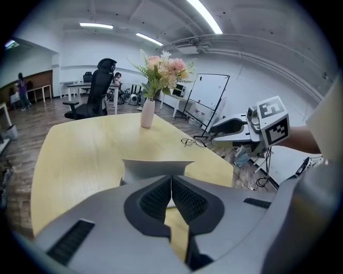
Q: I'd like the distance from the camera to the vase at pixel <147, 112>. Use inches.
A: Approximately 13.8 in.
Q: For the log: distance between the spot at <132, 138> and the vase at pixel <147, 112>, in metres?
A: It comes to 0.135 m.
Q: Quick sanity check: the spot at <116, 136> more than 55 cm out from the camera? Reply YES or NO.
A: NO.
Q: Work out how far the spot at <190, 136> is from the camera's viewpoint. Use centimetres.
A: The camera is 227.1 cm from the spot at <190, 136>.
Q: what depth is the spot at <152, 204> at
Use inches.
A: It's roughly 2.7 in from the lens.
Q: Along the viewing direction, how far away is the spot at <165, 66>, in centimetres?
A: The depth is 21.0 cm.
